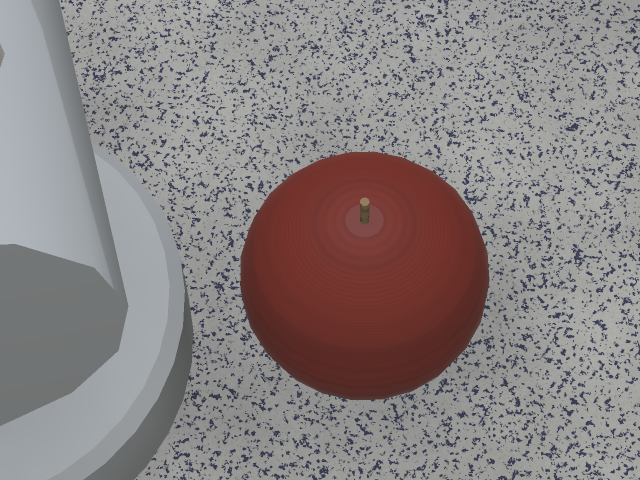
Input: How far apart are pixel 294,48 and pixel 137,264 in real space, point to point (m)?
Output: ~0.113 meters
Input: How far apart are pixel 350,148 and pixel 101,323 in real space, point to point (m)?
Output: ~0.167 meters
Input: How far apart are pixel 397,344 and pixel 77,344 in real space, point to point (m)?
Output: ~0.095 meters
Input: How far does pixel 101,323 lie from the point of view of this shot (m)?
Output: 0.376 meters.
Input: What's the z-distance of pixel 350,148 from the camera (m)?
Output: Depth: 0.524 meters.
